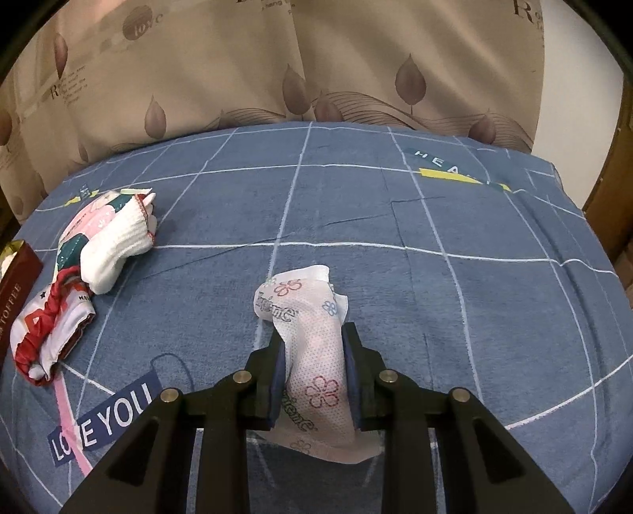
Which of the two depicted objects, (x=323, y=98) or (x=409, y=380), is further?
(x=323, y=98)

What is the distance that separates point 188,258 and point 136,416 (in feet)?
0.385

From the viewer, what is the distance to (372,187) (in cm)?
21.5

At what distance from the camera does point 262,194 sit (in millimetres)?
211

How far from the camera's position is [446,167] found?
0.250m

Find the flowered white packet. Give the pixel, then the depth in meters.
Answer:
[309, 348], 0.090 meters

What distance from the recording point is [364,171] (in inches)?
9.22

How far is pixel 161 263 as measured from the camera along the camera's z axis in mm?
162

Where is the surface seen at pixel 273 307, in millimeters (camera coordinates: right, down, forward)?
(-18, 16, 102)

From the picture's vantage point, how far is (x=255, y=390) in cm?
7.3

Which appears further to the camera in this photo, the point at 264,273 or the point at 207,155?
the point at 207,155

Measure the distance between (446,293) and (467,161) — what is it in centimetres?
24.3

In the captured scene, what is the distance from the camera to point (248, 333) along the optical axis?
127mm

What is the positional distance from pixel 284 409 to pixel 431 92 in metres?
0.441

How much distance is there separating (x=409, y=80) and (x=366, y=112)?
0.095 metres

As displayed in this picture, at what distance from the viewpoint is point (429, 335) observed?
122 mm

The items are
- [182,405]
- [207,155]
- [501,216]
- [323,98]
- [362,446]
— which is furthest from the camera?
[323,98]

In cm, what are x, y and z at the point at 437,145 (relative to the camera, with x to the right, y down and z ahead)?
(17.9, -18.1, 29.3)
